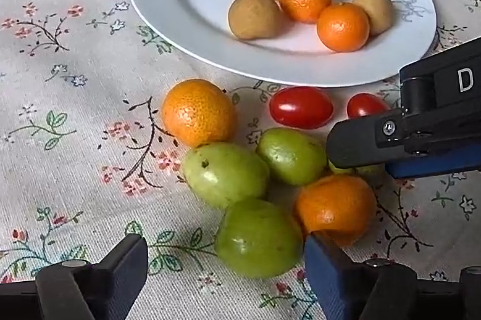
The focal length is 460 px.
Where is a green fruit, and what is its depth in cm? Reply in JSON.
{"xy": [258, 236], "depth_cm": 16.0}
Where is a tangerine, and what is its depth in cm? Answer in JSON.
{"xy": [336, 207], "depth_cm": 16.8}
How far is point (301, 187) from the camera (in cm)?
19.5
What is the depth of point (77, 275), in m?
0.099
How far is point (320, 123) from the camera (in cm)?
22.0
